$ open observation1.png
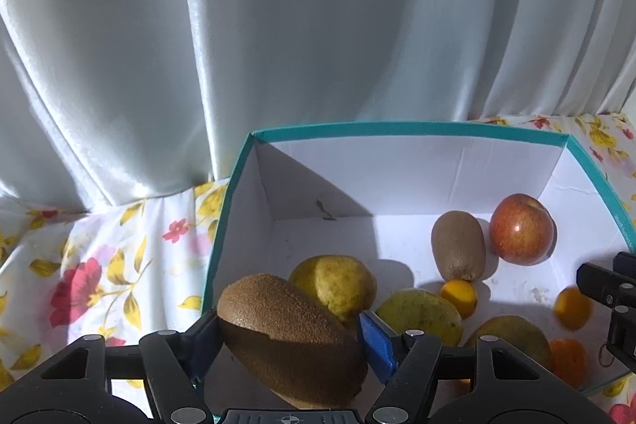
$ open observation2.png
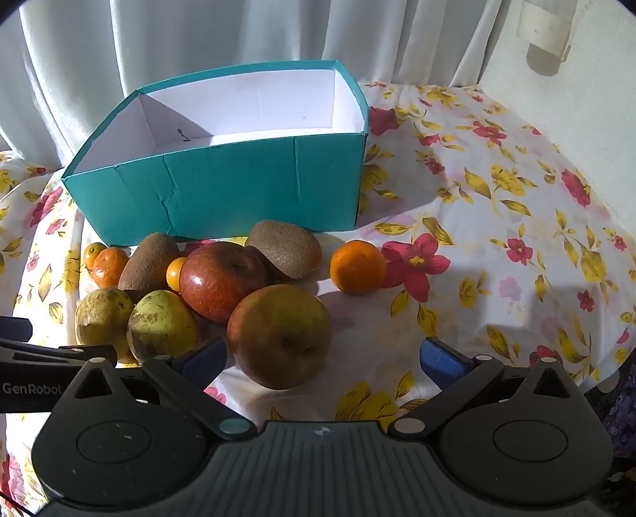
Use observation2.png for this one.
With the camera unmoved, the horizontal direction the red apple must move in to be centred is right.
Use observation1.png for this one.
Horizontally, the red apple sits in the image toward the right.
